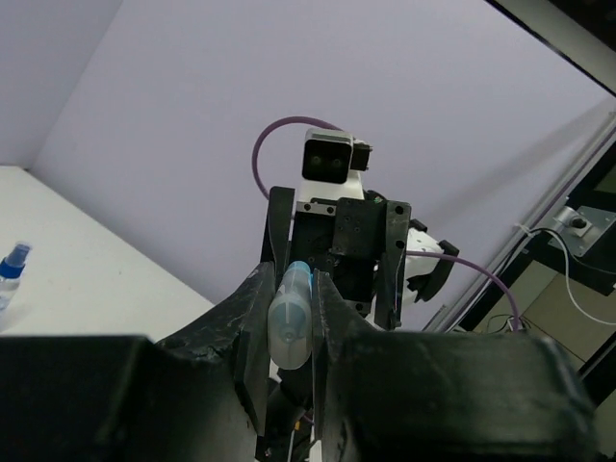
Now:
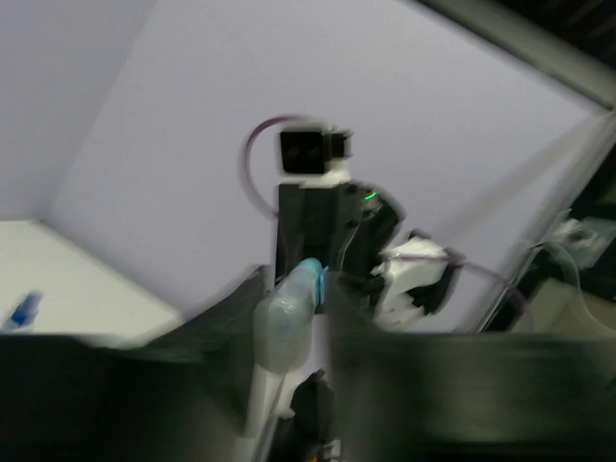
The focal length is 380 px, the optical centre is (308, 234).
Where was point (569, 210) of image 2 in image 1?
[566, 198]
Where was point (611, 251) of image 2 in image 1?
[602, 242]
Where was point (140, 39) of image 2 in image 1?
out of view
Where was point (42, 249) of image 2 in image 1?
[28, 200]
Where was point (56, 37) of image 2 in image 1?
out of view
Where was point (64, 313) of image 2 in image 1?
[51, 267]
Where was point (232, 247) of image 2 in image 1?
[225, 211]
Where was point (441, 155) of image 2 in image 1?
[445, 132]
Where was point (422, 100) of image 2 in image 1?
[432, 73]
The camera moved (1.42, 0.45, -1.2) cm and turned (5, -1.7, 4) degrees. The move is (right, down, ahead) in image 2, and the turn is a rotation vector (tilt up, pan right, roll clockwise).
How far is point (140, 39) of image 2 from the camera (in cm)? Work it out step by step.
Match in image 1: out of view, so can't triangulate
Depth by eye ≈ 86.8 cm
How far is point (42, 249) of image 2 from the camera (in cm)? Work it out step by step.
Match in image 1: (28, 200)
Lens distortion: small
Without the rotation = (28, 200) rotated by (-5, 1.7, -4) degrees = (45, 252)
Parallax in x = 45 - 42 = 3 px, too small to triangulate
Depth by eye ≈ 77.1 cm
